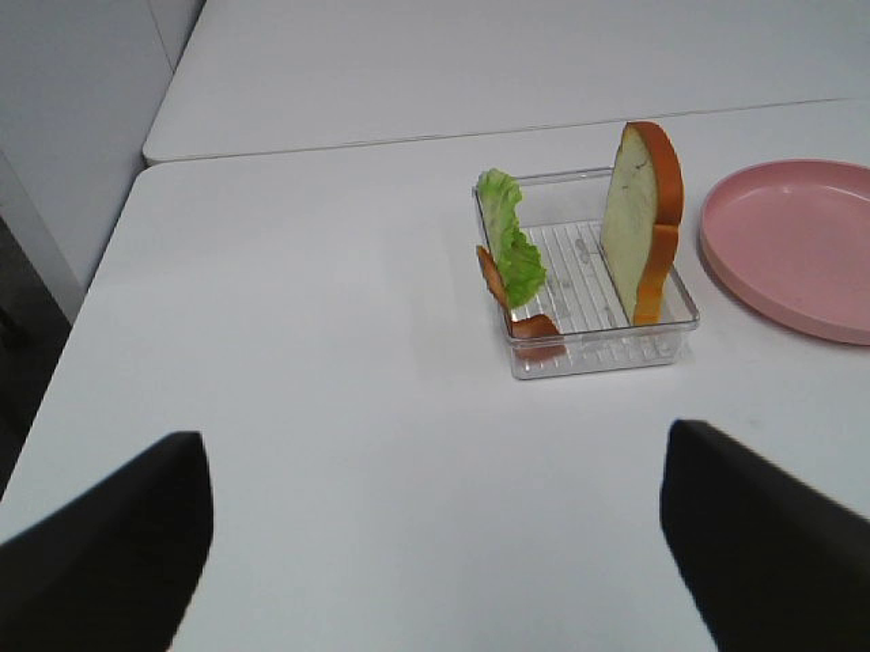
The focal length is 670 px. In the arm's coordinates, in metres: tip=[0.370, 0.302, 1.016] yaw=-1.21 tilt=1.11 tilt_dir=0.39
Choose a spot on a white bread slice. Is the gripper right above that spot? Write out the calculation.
White bread slice: pixel (645, 196)
Spot straight below the gripper: below the image
Gap right in the image: about 0.142 m
Gap up in the image: about 0.306 m
Image right, in the arm's axes = (cos(yaw), sin(yaw)) = (cos(-1.21), sin(-1.21)) = (0.353, -0.936)
Image up, in the arm's axes = (-sin(yaw), cos(yaw)) = (0.936, 0.353)
Move = gap right * image right + gap up * image up = 0.142 * (0.353, -0.936) + 0.306 * (0.936, 0.353) = (0.337, -0.025) m
New position = tip + move = (0.370, 0.302) + (0.337, -0.025) = (0.707, 0.277) m
Distance to move = sqrt(0.337^2 + (-0.025)^2) = 0.338 m
Lined up (within 0.02 m)? 0.338 >= 0.02, so no
